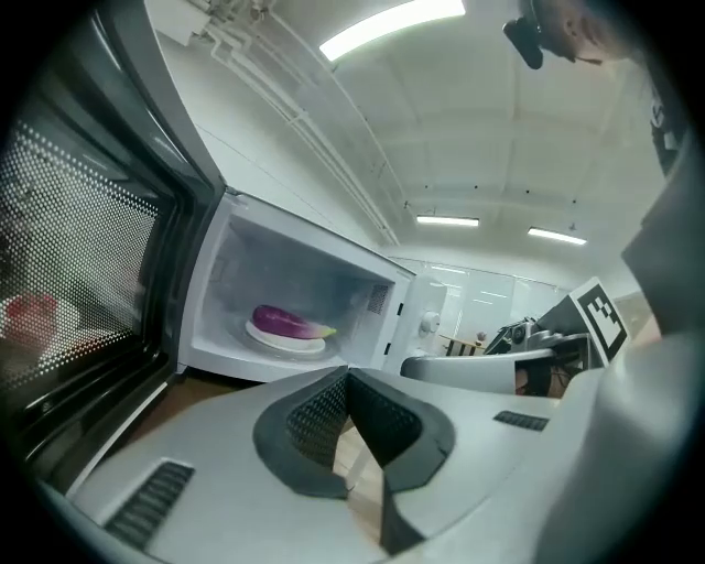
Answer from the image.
Is the purple eggplant near (285, 323) at less than 10 centimetres from the camera?
Answer:
no
How far does the camera sit from point (453, 176)?
Answer:
Relative to the camera, point (453, 176) sits at a depth of 255.5 centimetres.
Does point (494, 182) fall at a range of less than 500 centimetres from the camera?
Answer:
yes
Compared to point (232, 372), how much farther from the lens is point (461, 243)?
Answer:
Point (461, 243) is farther from the camera than point (232, 372) by 337.0 centimetres.
camera to point (433, 282) distance pls
Answer:
From where the picture was taken, point (433, 282) is about 29.6 centimetres away.
